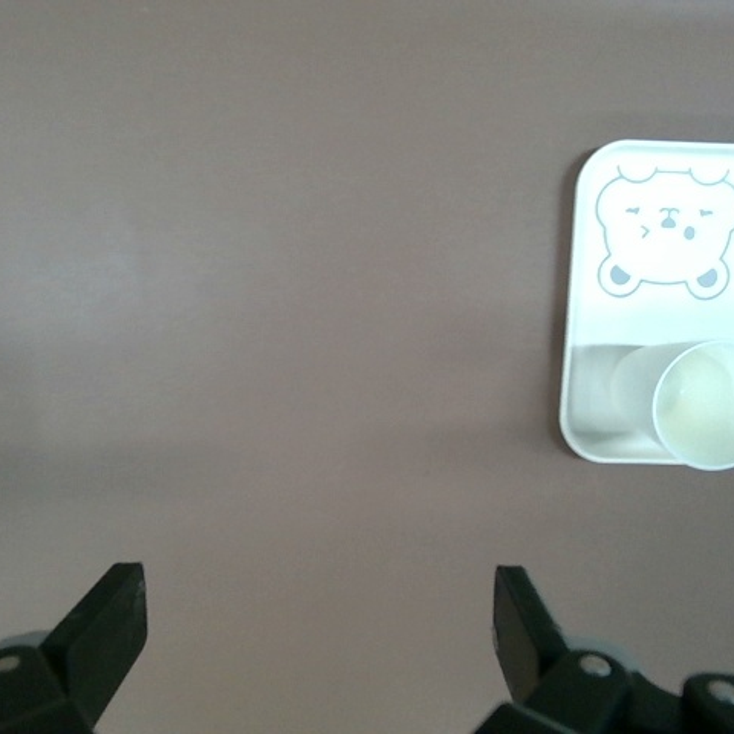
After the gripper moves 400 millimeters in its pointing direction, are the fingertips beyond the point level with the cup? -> yes
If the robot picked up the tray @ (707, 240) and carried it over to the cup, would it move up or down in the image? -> down
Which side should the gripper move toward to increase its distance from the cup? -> left
